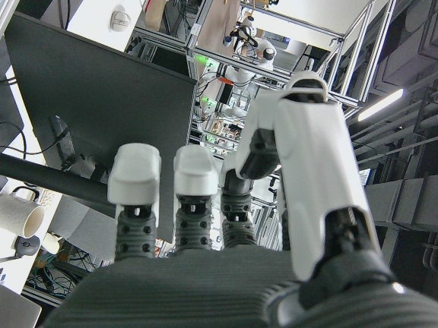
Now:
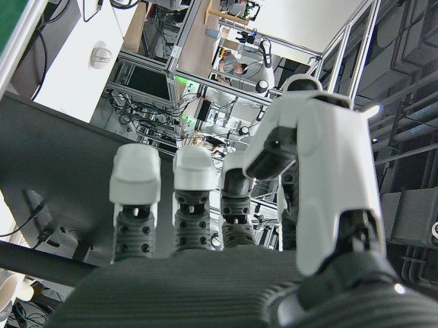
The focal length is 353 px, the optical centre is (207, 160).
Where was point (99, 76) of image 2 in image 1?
[119, 38]
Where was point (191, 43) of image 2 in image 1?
[211, 23]
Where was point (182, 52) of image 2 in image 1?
[201, 29]
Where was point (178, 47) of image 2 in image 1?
[197, 24]
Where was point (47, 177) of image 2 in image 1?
[68, 100]
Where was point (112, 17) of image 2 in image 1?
out of view
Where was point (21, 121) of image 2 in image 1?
[47, 44]
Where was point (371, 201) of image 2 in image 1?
on the gripper
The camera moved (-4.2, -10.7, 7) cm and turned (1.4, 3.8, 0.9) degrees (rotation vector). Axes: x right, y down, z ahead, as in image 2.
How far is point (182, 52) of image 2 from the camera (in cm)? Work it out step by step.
In image 1: (201, 29)
Lens distortion: small
With the camera's turn undone = (201, 29) rotated by (-1.4, -3.8, -0.9) degrees = (176, 39)
Parallax in y = 39 - 52 = -13 px
Pixels from centre = 39 - 160 = -121 px
Depth = (focal length × move down - pixels from centre × move ahead) / parallax = (353 × (-10.7) - (-121) × 7) / (-13) = (-3777.1 - (-847)) / (-13) = -2930.1 / (-13) = 225.4 cm
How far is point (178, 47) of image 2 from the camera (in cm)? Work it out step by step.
In image 1: (197, 24)
Lens distortion: small
With the camera's turn undone = (197, 24) rotated by (-1.4, -3.8, -0.9) degrees = (172, 34)
Parallax in y = 34 - 47 = -13 px
Pixels from centre = 34 - 160 = -126 px
Depth = (focal length × move down - pixels from centre × move ahead) / parallax = (353 × (-10.7) - (-126) × 7) / (-13) = (-3777.1 - (-882)) / (-13) = -2895.1 / (-13) = 222.7 cm
